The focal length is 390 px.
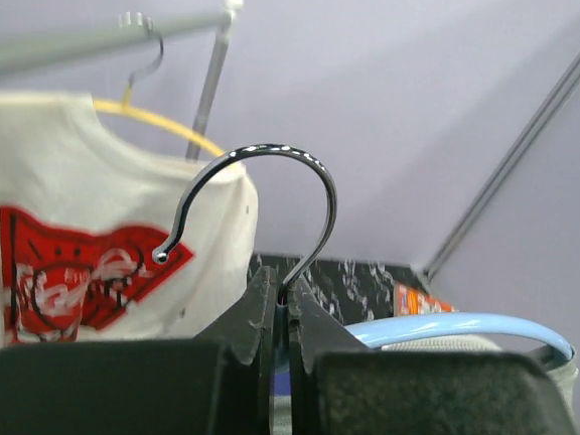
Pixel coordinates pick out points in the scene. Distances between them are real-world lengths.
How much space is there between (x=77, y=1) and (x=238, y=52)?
0.262 meters

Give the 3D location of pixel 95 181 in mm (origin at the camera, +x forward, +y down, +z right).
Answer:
(394, -36, -196)

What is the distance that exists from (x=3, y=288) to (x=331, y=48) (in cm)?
65.9

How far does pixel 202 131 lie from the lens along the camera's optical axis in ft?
2.194

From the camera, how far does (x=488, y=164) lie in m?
1.064

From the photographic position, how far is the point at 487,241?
110.0 cm

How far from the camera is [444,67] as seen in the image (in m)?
0.850

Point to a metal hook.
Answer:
[270,150]

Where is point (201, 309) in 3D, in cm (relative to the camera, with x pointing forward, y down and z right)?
(59.2, 14.0, -13.4)

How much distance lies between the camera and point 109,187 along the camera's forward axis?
405mm

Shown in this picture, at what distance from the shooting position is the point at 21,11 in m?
0.599

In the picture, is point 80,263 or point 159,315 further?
point 159,315

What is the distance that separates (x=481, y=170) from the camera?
1.073 m

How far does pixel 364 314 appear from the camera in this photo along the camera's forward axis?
0.979 meters

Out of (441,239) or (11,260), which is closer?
(11,260)

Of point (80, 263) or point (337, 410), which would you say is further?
point (80, 263)

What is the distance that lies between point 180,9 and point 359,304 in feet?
2.500

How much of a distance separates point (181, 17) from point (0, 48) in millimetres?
242
